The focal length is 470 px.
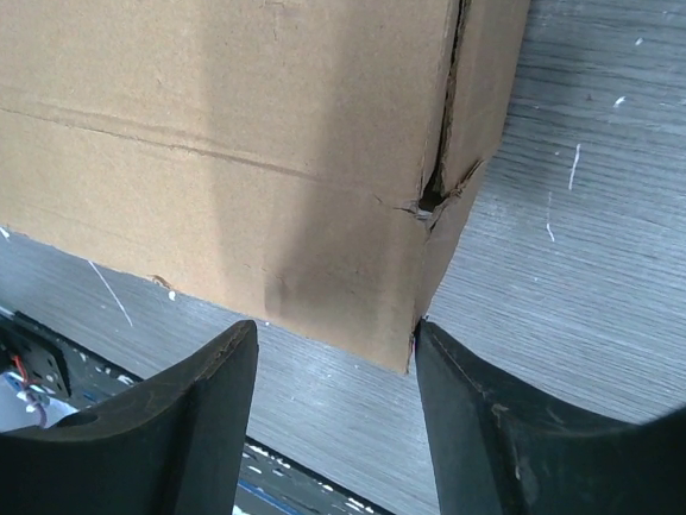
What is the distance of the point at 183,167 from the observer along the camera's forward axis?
14.1 cm

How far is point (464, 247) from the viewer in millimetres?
204

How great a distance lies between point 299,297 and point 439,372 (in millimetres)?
51

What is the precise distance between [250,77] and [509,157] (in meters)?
0.105

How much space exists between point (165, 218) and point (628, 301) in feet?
0.577

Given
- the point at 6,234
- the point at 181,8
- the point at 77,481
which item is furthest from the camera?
the point at 6,234

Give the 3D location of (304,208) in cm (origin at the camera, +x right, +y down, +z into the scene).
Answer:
(-1.0, -1.3, 12.7)

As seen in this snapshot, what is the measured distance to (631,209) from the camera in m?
0.167

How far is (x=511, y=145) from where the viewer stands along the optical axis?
0.176 metres

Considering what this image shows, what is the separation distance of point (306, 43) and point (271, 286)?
70 mm

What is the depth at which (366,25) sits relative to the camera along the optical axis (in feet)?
0.327

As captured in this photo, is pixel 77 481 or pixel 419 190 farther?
pixel 419 190

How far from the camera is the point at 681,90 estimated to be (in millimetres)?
146

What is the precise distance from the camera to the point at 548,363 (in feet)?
0.692

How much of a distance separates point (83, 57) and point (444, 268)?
0.128 m

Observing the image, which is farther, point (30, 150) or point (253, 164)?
point (30, 150)

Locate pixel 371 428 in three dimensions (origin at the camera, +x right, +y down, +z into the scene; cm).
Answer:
(1.8, 10.7, 29.0)

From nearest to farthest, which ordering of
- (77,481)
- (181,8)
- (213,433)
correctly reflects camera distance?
(77,481) → (213,433) → (181,8)

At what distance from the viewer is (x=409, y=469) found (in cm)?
29.1

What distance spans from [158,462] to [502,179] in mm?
158

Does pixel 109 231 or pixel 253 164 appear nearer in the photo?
pixel 253 164

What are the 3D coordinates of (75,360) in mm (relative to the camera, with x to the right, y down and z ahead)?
(-261, 101, 446)

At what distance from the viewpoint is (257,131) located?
124 mm
